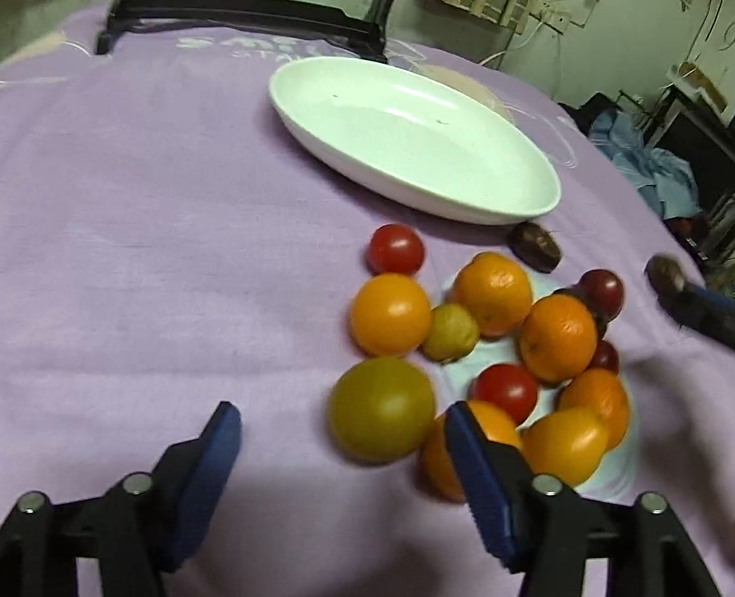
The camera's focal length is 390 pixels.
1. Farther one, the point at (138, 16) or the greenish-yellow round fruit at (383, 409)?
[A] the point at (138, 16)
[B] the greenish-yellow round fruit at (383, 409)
[A] the point at (138, 16)
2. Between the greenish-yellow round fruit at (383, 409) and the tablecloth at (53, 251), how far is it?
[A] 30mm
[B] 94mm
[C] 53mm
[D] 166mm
[D] 166mm
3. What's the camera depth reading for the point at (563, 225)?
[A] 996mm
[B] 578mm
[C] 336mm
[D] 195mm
[C] 336mm
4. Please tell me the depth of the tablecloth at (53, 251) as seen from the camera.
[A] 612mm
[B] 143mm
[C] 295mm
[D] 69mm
[B] 143mm
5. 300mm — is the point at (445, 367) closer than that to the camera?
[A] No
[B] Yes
[B] Yes
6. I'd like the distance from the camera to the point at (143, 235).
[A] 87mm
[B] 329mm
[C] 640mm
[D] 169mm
[D] 169mm
